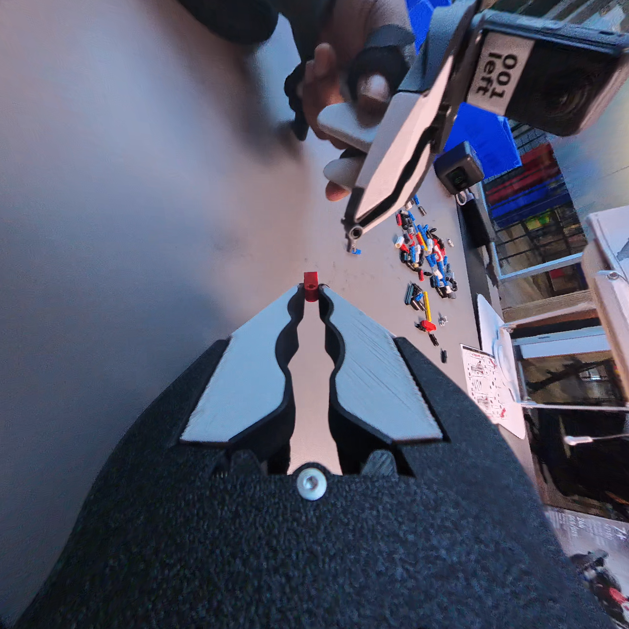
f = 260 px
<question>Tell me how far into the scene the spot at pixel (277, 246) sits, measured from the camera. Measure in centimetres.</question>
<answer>19.3 centimetres</answer>
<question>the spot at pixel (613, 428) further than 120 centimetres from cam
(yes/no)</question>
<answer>yes</answer>
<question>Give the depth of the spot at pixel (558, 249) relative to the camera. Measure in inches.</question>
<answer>150.7 inches</answer>
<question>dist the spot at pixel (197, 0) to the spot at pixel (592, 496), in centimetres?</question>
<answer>261.7 centimetres</answer>
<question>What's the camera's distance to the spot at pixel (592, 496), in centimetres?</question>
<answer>159.7 centimetres</answer>
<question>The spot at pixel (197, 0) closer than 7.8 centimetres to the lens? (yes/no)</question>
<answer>no</answer>
